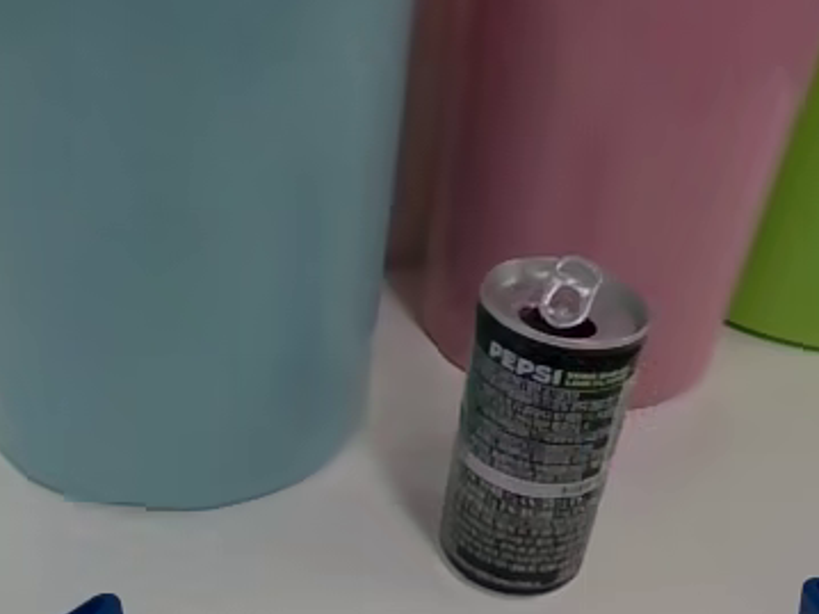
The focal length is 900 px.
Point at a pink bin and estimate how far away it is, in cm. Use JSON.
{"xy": [639, 60], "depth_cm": 31.9}
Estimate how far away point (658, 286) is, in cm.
37.3
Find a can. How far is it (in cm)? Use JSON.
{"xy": [553, 368], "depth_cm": 25.5}
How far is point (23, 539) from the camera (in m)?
0.297
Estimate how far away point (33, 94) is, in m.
0.234
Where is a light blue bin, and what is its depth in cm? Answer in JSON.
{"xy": [167, 74], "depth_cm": 23.0}
